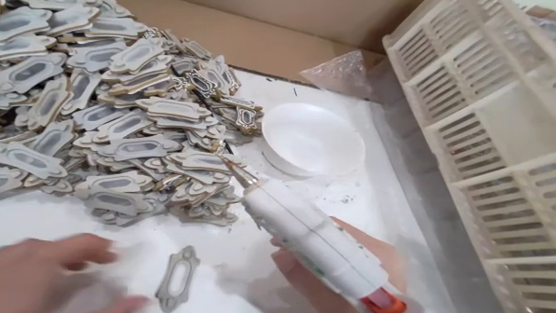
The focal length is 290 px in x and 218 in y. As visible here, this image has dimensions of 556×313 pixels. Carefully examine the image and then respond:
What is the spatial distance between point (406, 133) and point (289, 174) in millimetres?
216

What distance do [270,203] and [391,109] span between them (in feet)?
1.289

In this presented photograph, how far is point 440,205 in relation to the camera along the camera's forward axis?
1.272 ft

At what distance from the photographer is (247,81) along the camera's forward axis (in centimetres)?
40.0

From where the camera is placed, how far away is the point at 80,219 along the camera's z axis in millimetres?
208

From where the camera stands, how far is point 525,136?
0.302 m

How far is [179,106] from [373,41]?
0.439 metres

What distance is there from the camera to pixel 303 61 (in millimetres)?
536

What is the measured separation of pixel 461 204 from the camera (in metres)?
0.325

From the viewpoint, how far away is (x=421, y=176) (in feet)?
1.348

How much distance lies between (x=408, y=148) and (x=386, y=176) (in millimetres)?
77

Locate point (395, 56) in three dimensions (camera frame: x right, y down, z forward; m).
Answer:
(0.158, -0.187, 0.459)

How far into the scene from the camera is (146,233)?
228mm

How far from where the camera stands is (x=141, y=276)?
0.207 m

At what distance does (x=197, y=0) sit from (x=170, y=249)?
1.627 ft

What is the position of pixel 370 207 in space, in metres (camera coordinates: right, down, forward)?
(0.097, 0.077, 0.351)

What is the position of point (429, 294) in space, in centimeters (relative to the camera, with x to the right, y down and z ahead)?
(14.0, 17.7, 31.1)
